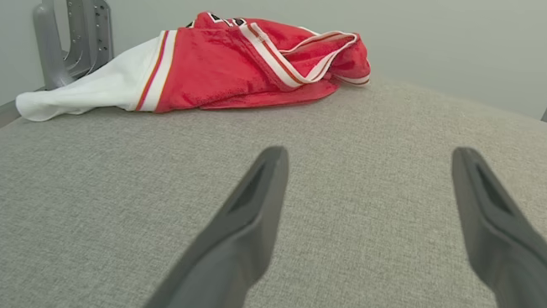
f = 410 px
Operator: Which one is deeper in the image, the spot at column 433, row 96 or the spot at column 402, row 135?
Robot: the spot at column 433, row 96
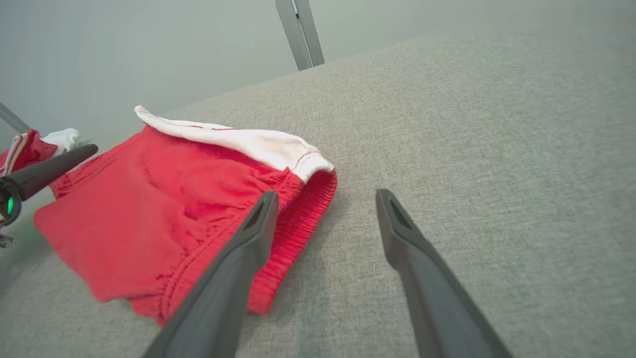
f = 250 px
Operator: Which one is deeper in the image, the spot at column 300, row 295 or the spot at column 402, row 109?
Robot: the spot at column 402, row 109
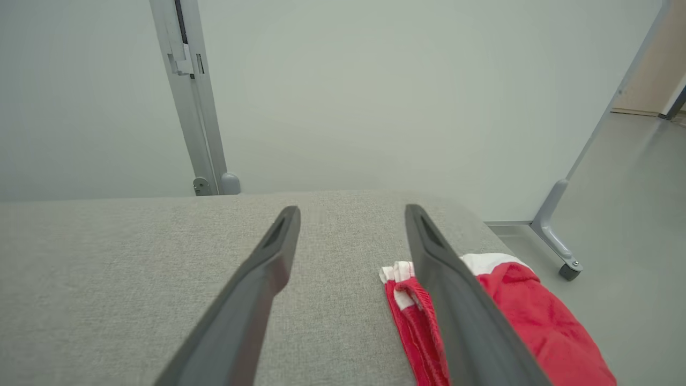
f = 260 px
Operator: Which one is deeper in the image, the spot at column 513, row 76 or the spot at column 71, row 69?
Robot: the spot at column 513, row 76
